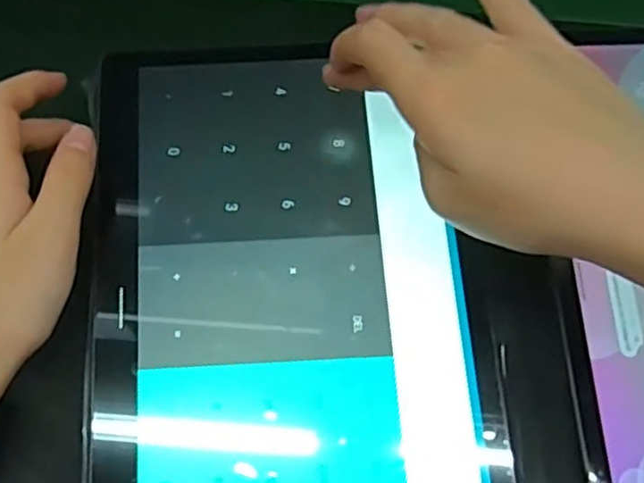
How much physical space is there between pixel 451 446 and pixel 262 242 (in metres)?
0.116

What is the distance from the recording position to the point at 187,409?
26.6 centimetres

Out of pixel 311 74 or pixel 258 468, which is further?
pixel 311 74

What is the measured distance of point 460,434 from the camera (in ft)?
0.887

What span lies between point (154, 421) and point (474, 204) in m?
0.149

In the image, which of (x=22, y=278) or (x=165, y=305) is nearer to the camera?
(x=22, y=278)

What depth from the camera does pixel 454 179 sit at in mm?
236

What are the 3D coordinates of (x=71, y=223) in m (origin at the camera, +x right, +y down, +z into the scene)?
(-0.100, -0.007, 0.262)

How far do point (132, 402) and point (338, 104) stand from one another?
0.536 feet

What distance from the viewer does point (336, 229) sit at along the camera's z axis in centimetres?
29.9

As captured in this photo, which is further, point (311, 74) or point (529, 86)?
point (311, 74)

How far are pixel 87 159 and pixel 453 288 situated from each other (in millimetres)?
163

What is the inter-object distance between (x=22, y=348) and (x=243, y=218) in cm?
10.7

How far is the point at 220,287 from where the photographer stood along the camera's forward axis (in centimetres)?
28.6

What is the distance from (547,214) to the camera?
0.225 m

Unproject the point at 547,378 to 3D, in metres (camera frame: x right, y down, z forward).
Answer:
(0.092, 0.057, 0.281)

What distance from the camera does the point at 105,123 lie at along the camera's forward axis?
0.310 meters

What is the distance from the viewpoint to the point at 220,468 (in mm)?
258

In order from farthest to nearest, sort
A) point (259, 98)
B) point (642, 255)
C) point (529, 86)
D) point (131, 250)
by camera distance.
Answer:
point (259, 98) → point (131, 250) → point (529, 86) → point (642, 255)

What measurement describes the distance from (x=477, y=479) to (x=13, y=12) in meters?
0.463

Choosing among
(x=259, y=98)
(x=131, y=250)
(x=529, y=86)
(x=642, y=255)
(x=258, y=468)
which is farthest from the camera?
(x=259, y=98)

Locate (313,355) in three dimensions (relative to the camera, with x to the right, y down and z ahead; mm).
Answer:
(-4, 48, 279)

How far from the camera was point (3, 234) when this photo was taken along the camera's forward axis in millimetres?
246
